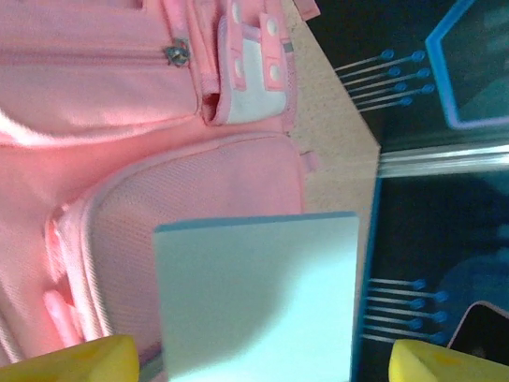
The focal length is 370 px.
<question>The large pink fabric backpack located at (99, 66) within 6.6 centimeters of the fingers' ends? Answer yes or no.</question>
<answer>no</answer>
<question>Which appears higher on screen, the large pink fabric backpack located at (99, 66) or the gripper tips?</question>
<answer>the large pink fabric backpack located at (99, 66)</answer>
